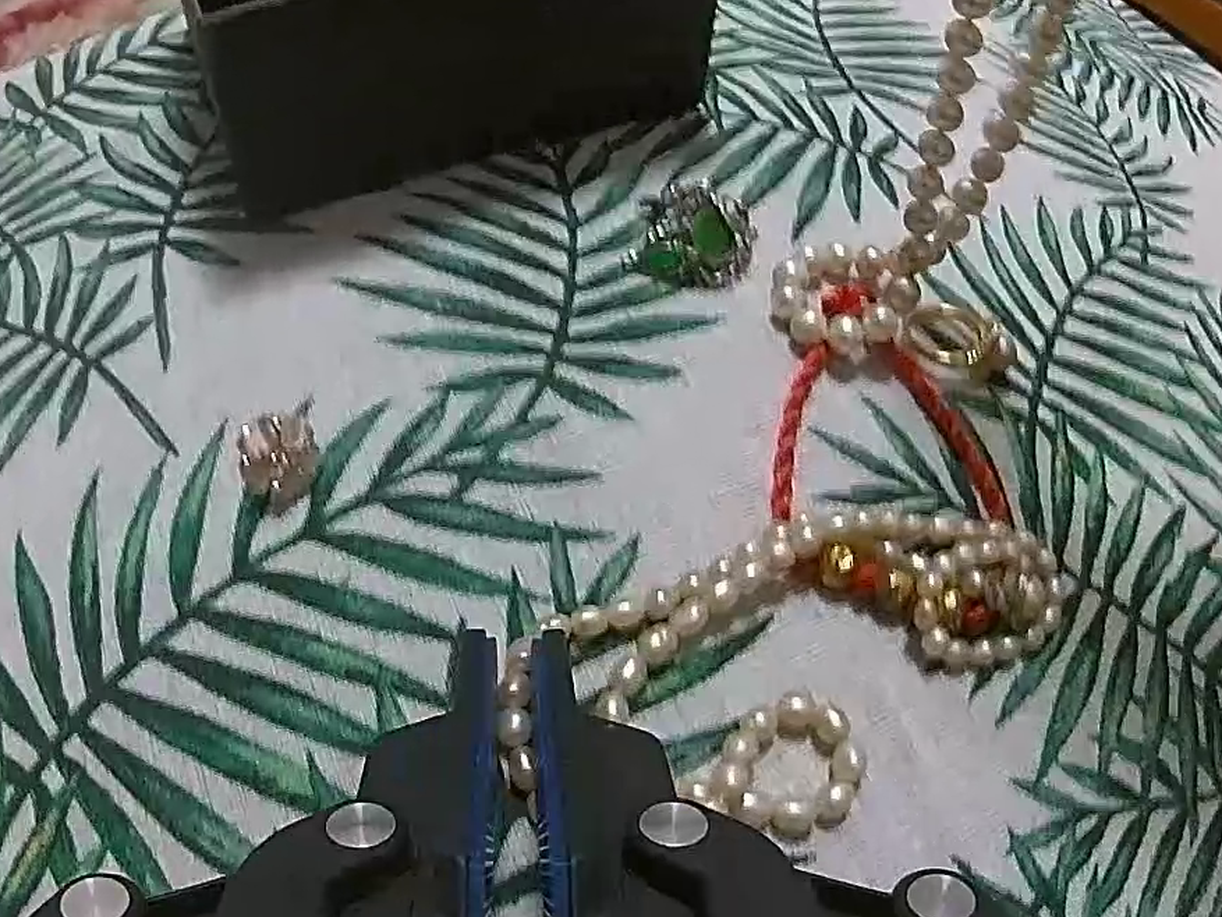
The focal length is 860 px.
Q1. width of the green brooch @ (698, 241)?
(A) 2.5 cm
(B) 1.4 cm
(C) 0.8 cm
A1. A

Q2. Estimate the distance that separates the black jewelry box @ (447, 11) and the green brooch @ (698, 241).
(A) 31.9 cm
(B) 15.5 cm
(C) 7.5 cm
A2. C

